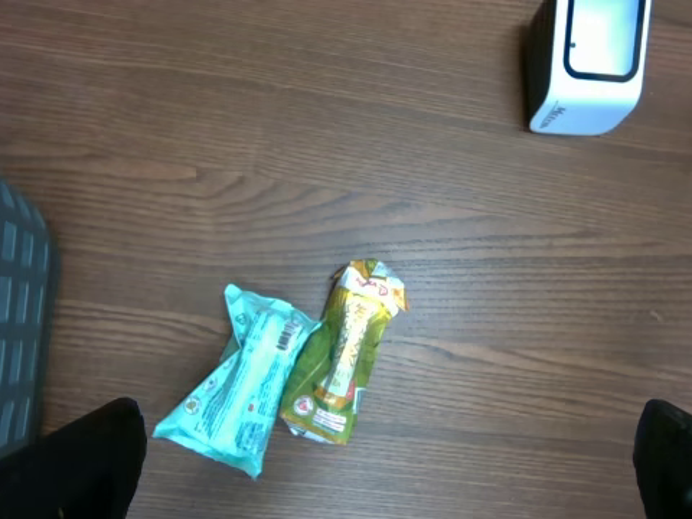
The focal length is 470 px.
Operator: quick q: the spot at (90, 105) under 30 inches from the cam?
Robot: Yes
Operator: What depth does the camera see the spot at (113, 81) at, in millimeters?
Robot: It's roughly 419 millimeters from the lens.
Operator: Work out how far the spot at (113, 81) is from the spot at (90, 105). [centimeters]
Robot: roughly 2.9 centimeters
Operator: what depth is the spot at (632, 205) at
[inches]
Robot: 17.4 inches, roughly.
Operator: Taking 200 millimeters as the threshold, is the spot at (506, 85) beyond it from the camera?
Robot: Yes
